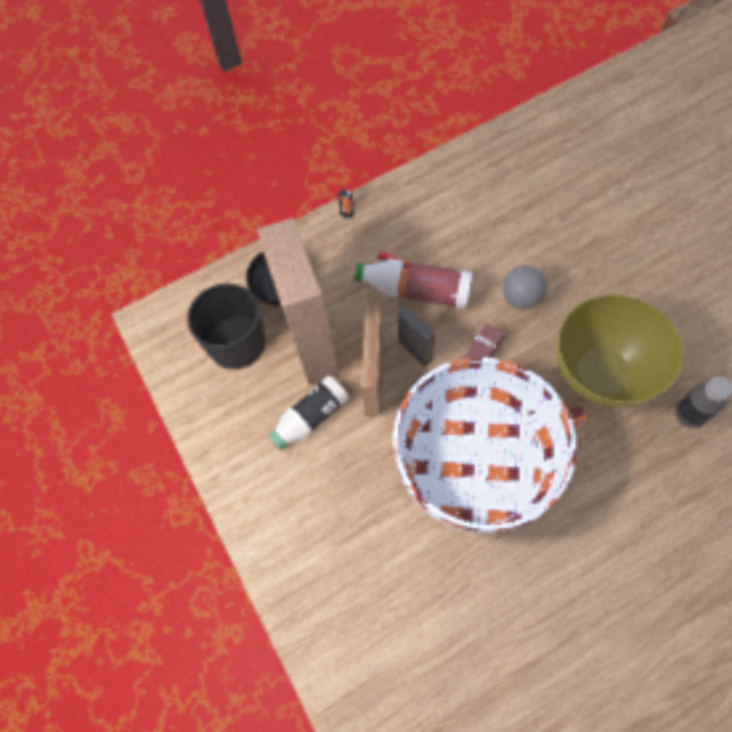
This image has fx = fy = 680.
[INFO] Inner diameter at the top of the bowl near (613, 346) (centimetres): 16.3
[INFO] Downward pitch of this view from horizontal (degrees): 65
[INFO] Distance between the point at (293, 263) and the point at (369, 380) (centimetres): 19.0
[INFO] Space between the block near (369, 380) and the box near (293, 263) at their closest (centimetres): 4.4
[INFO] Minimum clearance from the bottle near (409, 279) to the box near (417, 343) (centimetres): 5.4
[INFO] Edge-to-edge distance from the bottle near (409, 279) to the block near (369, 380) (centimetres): 6.4
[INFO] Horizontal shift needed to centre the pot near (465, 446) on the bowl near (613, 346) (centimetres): 23.8
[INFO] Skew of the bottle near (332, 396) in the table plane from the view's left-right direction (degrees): 43
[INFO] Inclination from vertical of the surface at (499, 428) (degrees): 90
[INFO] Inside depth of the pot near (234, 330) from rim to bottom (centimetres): 8.7
